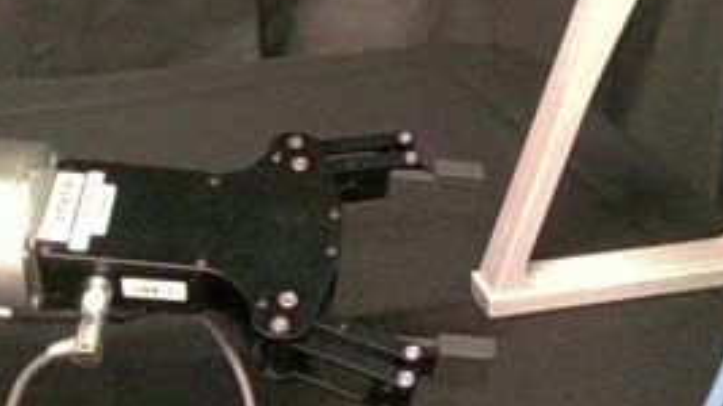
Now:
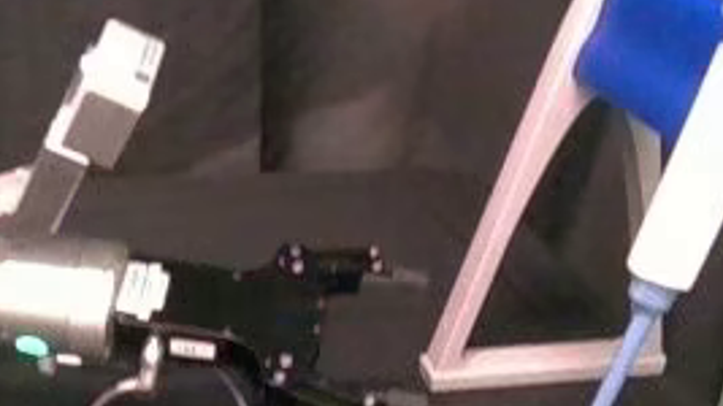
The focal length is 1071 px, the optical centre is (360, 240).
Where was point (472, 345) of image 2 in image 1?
[538, 256]
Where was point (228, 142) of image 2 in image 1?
[217, 24]
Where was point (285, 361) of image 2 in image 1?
[287, 300]
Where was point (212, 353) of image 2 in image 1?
[183, 293]
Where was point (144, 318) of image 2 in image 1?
[81, 248]
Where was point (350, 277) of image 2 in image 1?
[375, 175]
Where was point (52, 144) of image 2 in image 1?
out of view
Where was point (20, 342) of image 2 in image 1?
out of view
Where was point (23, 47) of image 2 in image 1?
out of view
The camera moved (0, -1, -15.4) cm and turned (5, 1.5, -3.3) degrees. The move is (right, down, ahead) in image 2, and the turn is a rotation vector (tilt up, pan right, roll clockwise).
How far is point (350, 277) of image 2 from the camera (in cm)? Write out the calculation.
Match in image 1: (375, 175)
Lens distortion: small
Corrected for the turn = (375, 175) rotated by (-5, -1.5, 3.3) degrees = (348, 269)
Disparity in y = 269 - 277 = -8 px, too small to triangulate
Depth ≈ 53.7 cm
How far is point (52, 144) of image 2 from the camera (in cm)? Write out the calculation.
Match in image 1: out of view, so can't triangulate
Depth ≈ 41.3 cm
